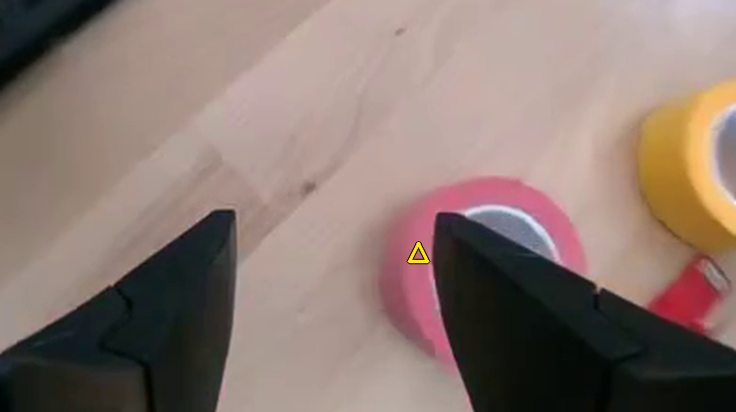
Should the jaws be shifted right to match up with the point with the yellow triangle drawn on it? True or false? True
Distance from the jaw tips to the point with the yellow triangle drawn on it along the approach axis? ~6.6 centimetres
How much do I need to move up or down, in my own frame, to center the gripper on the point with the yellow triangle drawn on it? Down by 4.2 centimetres
